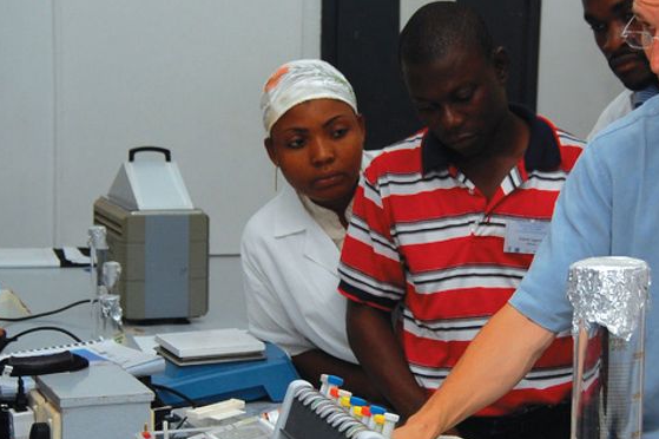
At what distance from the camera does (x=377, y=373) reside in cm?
240

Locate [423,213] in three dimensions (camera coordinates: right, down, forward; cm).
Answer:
(18, -1, 240)

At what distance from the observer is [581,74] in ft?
17.1

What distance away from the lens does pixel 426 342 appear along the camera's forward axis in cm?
240

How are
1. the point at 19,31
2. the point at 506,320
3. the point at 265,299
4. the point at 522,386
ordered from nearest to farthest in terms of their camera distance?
the point at 506,320 < the point at 522,386 < the point at 265,299 < the point at 19,31

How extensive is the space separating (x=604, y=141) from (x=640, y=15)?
0.69 feet

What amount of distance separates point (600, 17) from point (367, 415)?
1405mm

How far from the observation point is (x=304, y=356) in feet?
8.61

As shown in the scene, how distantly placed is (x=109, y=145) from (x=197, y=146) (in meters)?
0.33

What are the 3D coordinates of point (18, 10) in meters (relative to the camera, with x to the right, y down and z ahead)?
(-1.12, -0.75, 4.58)

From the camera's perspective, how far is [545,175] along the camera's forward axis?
2389mm

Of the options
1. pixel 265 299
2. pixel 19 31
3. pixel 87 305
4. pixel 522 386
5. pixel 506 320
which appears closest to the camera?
pixel 506 320

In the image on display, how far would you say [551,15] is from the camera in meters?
5.13

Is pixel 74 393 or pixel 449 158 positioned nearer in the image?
pixel 74 393

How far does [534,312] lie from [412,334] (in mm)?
629

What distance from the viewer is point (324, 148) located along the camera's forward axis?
2640 millimetres

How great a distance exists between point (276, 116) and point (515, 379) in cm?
107

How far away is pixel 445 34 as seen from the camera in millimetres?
2365

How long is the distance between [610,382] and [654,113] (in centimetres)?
69

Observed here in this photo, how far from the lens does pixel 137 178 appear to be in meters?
3.16

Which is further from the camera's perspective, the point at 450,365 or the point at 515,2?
the point at 515,2

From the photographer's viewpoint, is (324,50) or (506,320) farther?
(324,50)

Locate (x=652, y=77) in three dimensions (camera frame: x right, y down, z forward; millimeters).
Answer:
(666, -293, 2592)
